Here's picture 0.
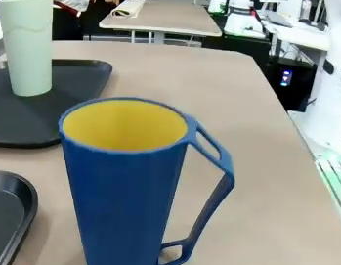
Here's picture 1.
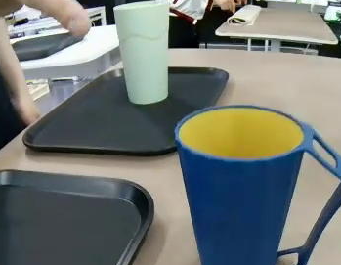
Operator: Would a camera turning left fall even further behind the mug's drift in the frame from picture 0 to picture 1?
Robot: yes
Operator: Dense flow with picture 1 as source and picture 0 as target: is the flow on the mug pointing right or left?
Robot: left
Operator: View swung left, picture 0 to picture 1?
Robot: yes
